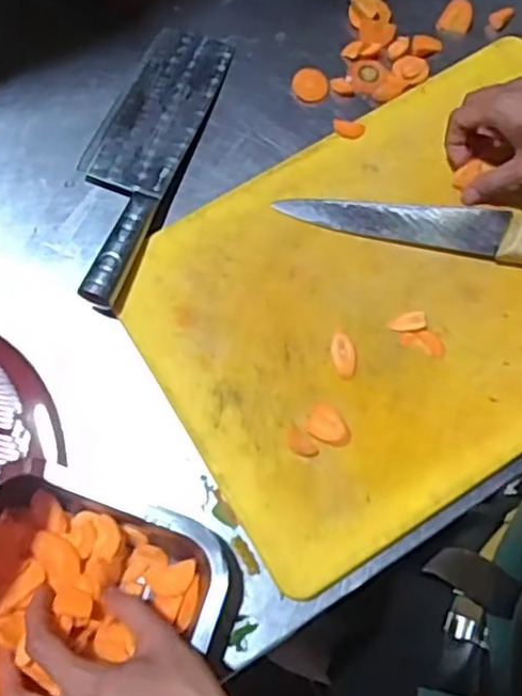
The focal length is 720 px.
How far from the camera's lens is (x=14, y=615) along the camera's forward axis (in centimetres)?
49.3

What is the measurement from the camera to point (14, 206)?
0.604 meters

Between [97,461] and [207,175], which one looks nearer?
[97,461]

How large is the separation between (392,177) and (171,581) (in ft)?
1.206

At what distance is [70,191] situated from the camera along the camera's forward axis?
61.1 cm

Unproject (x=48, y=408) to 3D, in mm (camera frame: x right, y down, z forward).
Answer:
(-170, 47, 568)

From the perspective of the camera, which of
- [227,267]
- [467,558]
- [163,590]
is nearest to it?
[467,558]

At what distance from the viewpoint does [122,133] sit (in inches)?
24.05

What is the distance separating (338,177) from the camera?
61.3cm

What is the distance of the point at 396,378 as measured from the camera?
569 millimetres

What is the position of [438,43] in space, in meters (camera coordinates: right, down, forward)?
(0.165, -0.285, 0.658)

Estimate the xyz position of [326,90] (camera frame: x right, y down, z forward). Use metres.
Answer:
(0.059, -0.237, 0.645)

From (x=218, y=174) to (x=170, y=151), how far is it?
0.153ft

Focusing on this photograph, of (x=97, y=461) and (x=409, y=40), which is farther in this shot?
(x=409, y=40)

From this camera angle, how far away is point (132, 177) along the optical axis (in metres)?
0.597

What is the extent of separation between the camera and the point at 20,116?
24.51 inches

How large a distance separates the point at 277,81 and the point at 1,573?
47.3cm

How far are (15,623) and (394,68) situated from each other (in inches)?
21.72

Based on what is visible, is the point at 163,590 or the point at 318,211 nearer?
the point at 163,590

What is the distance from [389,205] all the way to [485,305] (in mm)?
111

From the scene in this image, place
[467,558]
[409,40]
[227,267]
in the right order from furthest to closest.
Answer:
[409,40]
[227,267]
[467,558]

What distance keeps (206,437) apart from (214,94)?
0.310m

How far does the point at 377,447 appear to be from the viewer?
554 mm
